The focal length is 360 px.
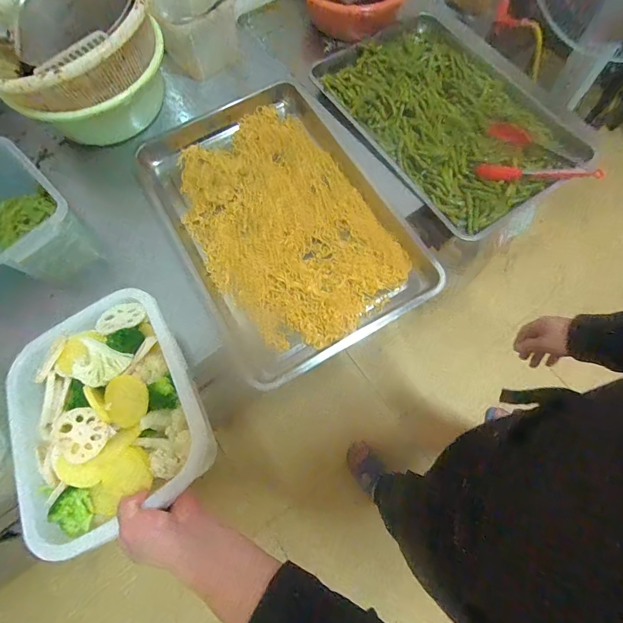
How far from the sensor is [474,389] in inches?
54.21

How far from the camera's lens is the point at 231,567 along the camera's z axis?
1.302 feet

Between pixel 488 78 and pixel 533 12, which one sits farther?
pixel 533 12

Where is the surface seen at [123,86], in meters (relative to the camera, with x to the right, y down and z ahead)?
(-0.359, -0.428, 0.694)

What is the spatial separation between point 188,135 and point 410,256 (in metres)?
0.541

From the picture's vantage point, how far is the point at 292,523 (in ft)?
4.035

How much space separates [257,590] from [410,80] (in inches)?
39.86

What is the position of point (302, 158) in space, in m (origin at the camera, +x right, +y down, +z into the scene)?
(-0.019, -0.323, 0.766)

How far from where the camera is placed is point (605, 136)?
143.2cm

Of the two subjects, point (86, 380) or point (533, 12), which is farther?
point (533, 12)

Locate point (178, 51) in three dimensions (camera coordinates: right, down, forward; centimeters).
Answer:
(-29.8, -58.2, 81.4)

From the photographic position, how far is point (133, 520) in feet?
1.307

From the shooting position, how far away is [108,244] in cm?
74.0

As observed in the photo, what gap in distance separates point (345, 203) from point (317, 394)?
87.7cm

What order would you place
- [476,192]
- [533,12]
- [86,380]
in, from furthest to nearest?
[533,12] → [476,192] → [86,380]

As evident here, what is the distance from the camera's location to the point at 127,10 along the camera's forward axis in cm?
62.1

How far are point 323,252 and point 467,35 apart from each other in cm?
77.5

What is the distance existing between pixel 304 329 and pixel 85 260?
442 millimetres

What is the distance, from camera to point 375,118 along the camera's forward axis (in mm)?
844

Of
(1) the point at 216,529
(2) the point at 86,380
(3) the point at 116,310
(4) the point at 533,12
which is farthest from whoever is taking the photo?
(4) the point at 533,12

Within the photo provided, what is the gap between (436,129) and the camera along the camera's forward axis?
818mm

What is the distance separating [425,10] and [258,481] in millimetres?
1473
